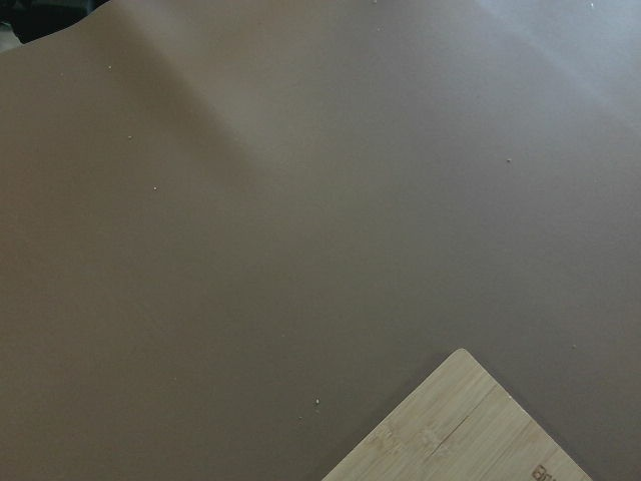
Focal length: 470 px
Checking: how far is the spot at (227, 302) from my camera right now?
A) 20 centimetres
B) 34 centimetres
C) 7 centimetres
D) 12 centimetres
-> B
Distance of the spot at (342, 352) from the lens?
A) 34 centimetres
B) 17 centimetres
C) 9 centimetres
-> A
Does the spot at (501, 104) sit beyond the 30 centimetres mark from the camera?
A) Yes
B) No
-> A
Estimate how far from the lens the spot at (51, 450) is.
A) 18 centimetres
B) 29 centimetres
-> B
